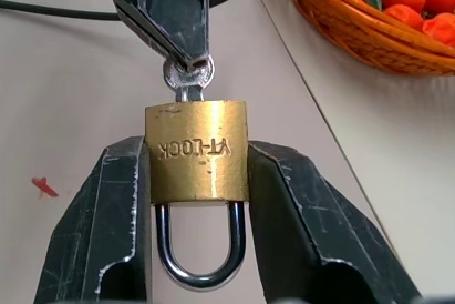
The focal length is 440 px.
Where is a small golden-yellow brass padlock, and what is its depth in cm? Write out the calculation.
Pixel: (195, 139)
Opposite edges: (195, 101), (198, 200)
Span in the image = sqrt((198 - 195)^2 + (200 - 101)^2) = 99 px
Physical span ≈ 2.4 cm
Depth = focal length * physical span / span in the image = 440 * 2.4 / 99 = 10.7 cm
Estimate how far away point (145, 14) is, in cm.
10.9
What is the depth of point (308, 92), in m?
0.35
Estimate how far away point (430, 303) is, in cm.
5.9
